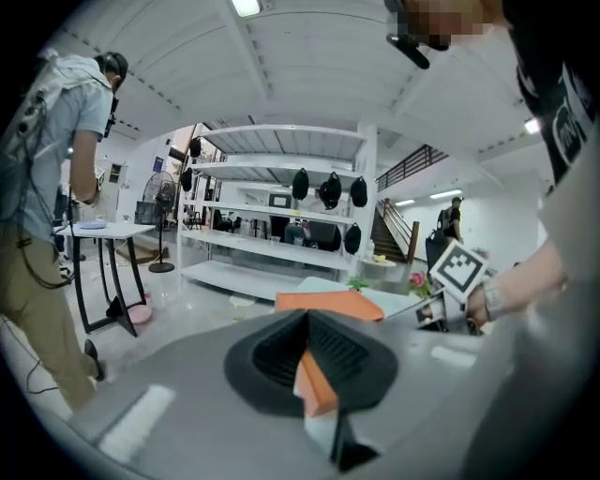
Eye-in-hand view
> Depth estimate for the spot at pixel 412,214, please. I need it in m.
Measured from the camera, the spot at pixel 412,214 is 4.7 metres away.
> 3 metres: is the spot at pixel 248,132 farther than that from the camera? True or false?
False.
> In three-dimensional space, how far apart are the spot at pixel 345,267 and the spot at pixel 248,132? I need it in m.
distance from the spot at pixel 345,267 to the spot at pixel 248,132 is roughly 1.7 metres
